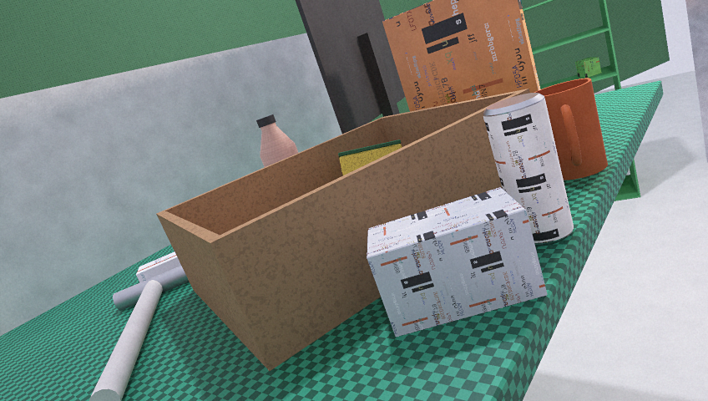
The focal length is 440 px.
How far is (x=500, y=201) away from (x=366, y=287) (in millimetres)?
147

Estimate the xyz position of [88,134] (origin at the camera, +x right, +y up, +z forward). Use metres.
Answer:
(-0.516, 0.129, 0.856)

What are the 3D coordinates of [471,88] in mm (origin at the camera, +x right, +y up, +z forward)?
(205, 196, 771)

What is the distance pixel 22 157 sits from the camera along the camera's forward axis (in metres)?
0.78

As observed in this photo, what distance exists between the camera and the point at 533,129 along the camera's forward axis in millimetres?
373

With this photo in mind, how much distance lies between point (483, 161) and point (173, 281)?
0.47 m

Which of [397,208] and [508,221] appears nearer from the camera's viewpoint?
[508,221]

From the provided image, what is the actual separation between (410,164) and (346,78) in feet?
1.59

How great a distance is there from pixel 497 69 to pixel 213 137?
66.0cm

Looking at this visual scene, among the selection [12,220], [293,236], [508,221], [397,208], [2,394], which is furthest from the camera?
[12,220]

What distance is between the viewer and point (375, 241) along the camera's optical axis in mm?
358

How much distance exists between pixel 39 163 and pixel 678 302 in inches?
65.33

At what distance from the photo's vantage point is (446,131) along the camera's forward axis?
1.492ft

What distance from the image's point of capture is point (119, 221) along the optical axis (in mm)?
886

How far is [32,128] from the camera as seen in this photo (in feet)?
2.60

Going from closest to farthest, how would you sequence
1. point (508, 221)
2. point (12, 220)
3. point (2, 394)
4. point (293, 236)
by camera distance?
point (508, 221)
point (293, 236)
point (2, 394)
point (12, 220)

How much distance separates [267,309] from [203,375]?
99 millimetres

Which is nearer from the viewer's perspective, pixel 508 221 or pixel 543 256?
pixel 508 221

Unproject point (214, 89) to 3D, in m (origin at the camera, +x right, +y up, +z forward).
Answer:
(-0.338, 0.267, 1.065)

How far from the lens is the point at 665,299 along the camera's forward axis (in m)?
1.34

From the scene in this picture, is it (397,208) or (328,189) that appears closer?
(328,189)

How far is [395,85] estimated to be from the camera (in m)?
1.18

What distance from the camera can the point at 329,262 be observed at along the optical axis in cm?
39.1
